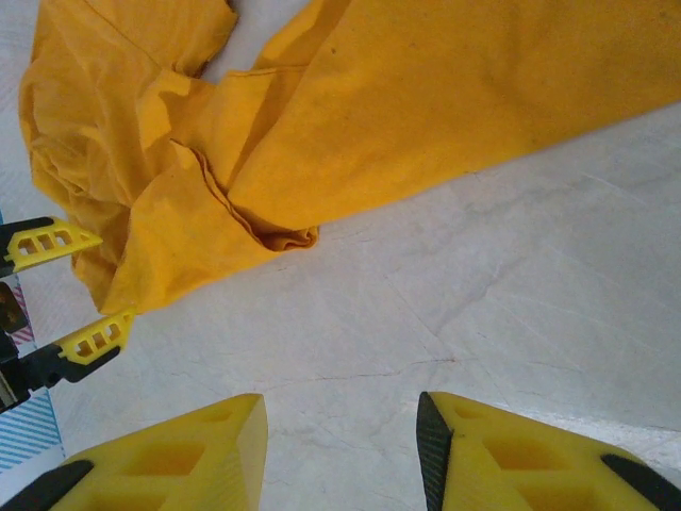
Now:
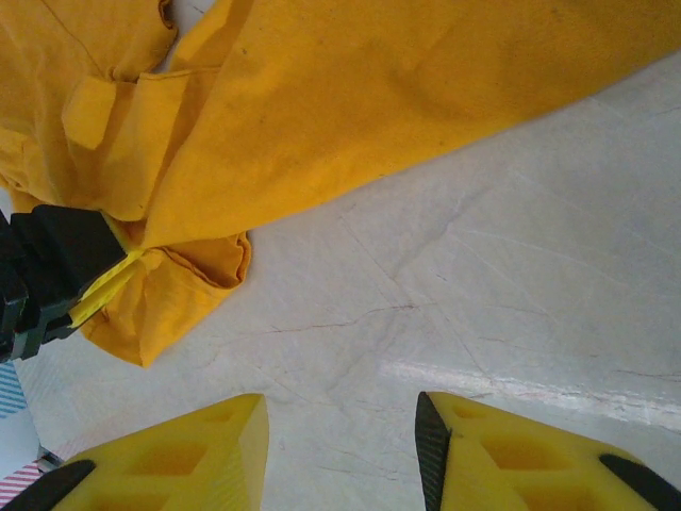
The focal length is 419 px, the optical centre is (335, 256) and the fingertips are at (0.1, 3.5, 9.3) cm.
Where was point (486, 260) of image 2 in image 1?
[524, 321]
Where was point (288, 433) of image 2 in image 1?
[330, 477]
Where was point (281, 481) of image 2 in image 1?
out of view
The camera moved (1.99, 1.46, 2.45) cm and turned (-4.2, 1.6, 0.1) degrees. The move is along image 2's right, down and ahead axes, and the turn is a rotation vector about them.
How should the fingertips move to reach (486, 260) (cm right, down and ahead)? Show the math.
In image 1: (524, 321)
Lens distortion: small
With the camera's turn undone = (524, 321) rotated by (4.2, -1.6, -0.1) degrees = (509, 289)
Disparity in y = 289 - 260 = 29 px
Pixels from centre = 289 - 256 = 33 px
Depth = (focal length · move down - pixels from centre · move ahead) / disparity = (419 · 1.46 - 33 · 2.45) / 29 = (611.74 - 80.85) / 29 = 530.89 / 29 = 18.3 cm
Right of the camera = (x - centre x) · depth / focal length = (486 - 335) · 18.3 / 419 = 6.6 cm
Down from the camera = (y - centre y) · depth / focal length = (260 - 256) · 18.3 / 419 = 0.2 cm
Offset = (right, down, depth) - fingertips = (6.6, 0.2, 18.3) - (0.1, 3.5, 9.3) = (6.5, -3.3, 9.0) cm
Would the fingertips close on that exact spot? no
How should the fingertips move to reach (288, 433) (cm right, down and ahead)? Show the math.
In image 1: (330, 477)
Lens distortion: small
With the camera's turn undone = (330, 477) rotated by (4.2, -1.6, -0.1) degrees = (319, 439)
Disparity in x = 319 - 288 = 31 px
Pixels from centre = 319 - 335 = -16 px
Depth = (focal length · move right - pixels from centre · move ahead) / disparity = (419 · 1.99 - (-16) · 2.45) / 31 = (833.81 - (-39.2)) / 31 = 873.01 / 31 = 28.2 cm
Right of the camera = (x - centre x) · depth / focal length = (288 - 335) · 28.2 / 419 = -3.2 cm
Down from the camera = (y - centre y) · depth / focal length = (433 - 256) · 28.2 / 419 = 11.9 cm
Offset = (right, down, depth) - fingertips = (-3.2, 11.9, 28.2) - (0.1, 3.5, 9.3) = (-3.3, 8.4, 18.9) cm
Would the fingertips close on that exact spot? no
